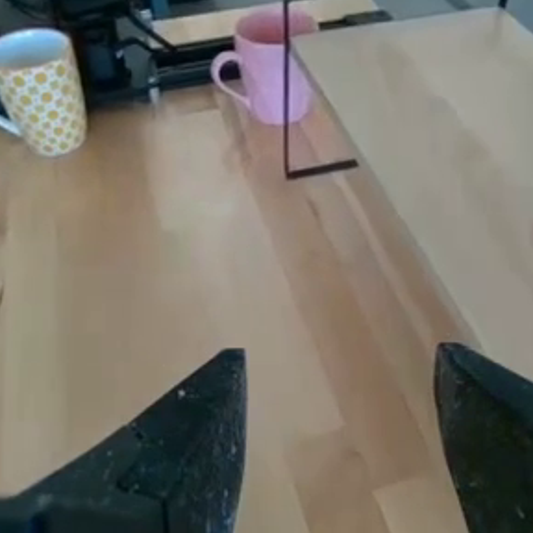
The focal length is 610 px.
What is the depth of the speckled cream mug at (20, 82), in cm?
60.0
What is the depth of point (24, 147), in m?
0.658
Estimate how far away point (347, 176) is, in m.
0.609
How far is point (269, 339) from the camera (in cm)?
47.4
